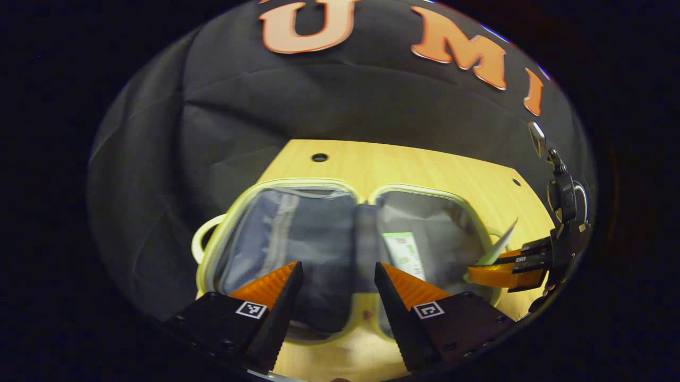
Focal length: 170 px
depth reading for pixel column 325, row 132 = 23 inches
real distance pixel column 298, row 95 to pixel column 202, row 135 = 18 inches
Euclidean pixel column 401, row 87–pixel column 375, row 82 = 3 inches
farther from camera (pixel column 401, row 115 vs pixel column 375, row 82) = pixel column 401, row 115
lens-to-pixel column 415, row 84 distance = 15 inches
